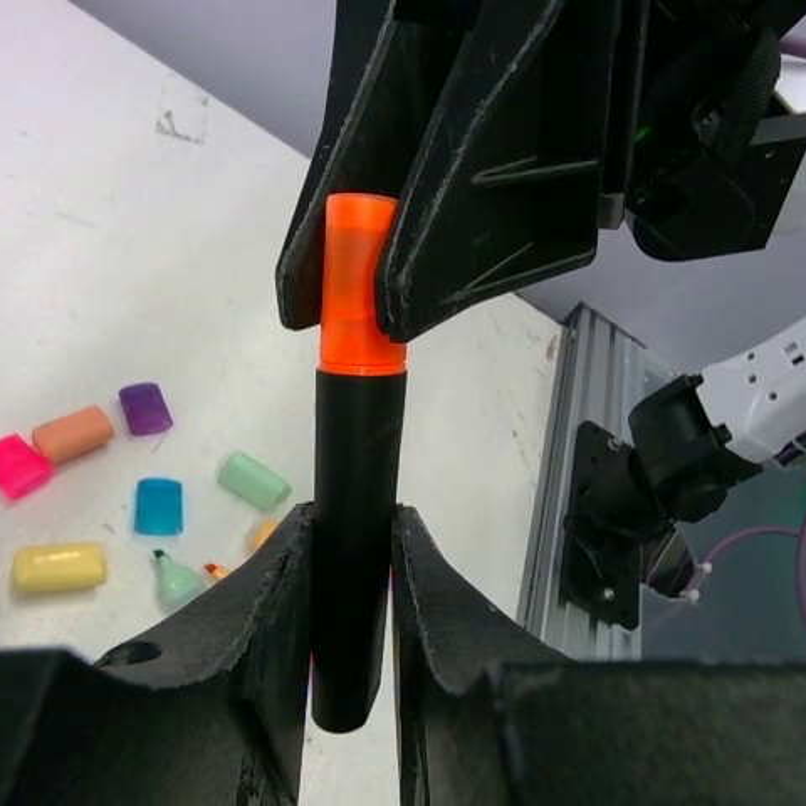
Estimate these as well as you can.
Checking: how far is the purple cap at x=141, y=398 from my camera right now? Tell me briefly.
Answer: Estimated at 409 millimeters.
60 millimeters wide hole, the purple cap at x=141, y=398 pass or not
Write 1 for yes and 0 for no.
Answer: 1
